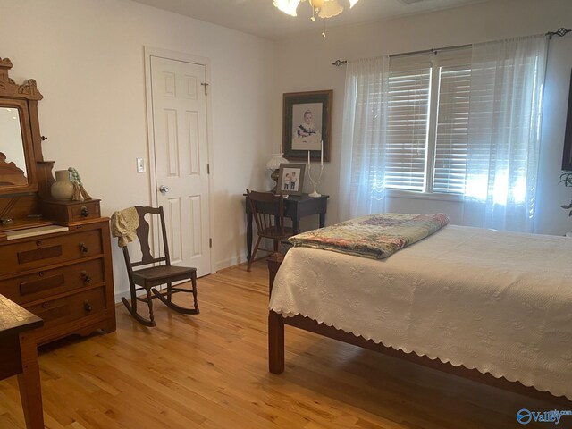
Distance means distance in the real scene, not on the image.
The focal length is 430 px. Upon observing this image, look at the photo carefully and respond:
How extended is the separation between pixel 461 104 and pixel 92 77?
10.1ft

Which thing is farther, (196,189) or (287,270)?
(196,189)

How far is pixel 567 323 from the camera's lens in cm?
162

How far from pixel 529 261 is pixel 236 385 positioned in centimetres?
166

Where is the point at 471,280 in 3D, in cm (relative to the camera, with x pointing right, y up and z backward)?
(80, -28, -184)

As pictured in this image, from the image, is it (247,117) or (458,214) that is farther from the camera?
(247,117)

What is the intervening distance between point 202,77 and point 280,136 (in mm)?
1242

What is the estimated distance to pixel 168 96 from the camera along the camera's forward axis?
3855 mm

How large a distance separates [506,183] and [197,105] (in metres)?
2.85

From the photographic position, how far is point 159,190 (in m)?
3.87

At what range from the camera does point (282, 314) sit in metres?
2.38

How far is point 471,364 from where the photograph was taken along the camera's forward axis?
1.83 metres

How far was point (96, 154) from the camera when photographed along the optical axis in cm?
338

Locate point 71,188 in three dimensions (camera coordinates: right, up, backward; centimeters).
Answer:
(-146, 18, -293)

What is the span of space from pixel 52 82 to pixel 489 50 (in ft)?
11.3

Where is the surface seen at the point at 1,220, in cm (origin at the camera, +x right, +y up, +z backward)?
(-182, -4, -274)

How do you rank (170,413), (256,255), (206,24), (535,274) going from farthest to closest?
(256,255)
(206,24)
(170,413)
(535,274)

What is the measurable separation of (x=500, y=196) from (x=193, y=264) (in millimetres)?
2893

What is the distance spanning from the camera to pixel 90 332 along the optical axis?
2.95m

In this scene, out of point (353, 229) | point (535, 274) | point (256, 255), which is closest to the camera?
point (535, 274)

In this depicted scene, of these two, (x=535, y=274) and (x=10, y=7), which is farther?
(x=10, y=7)

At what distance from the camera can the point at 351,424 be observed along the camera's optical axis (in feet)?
6.79

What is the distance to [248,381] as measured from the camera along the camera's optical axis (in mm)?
2455
